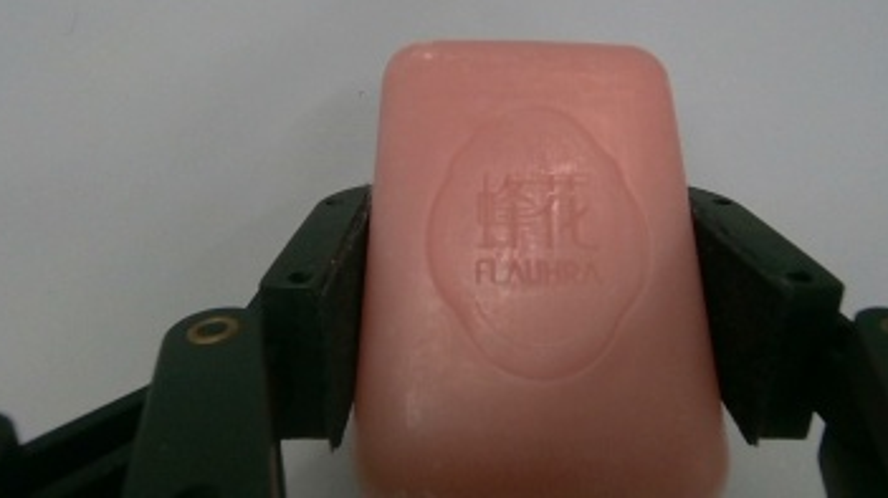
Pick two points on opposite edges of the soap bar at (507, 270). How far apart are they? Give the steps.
Real size ~ 4.9 cm
Opposite edges: (368, 270), (696, 270)
Size in the image = 696 - 368 = 328 px
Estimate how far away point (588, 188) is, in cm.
8.3
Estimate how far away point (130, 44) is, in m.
0.141
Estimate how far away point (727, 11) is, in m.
0.149
